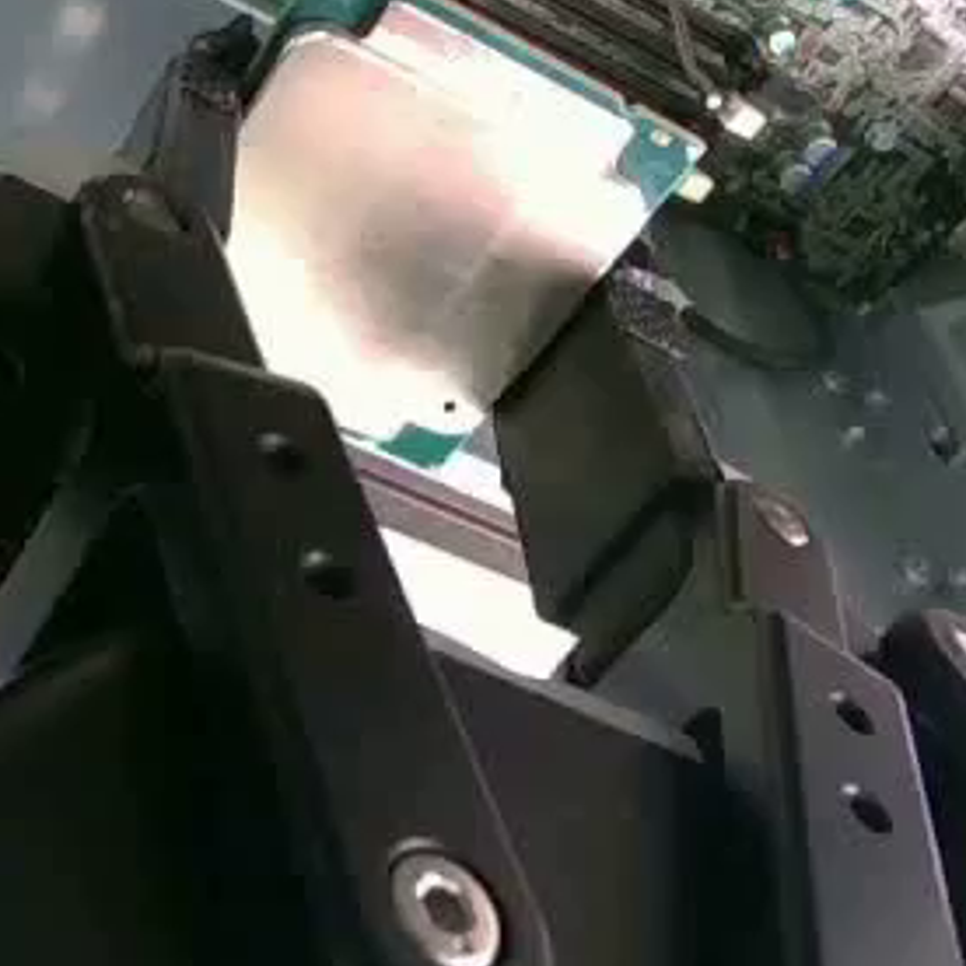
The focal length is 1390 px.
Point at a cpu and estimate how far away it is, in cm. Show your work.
Pixel: (425, 215)
Endpoints: (238, 126), (568, 310)
Apparent span = √((568 - 238)² + (310 - 126)²) = 378 px
Physical span ≈ 4.2 cm
Depth = focal length · physical span / apparent span = 1390 · 4.2 / 378 = 15.4 cm
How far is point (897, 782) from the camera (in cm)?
8.8
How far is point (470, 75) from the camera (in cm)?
14.4
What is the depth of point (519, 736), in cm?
8.6
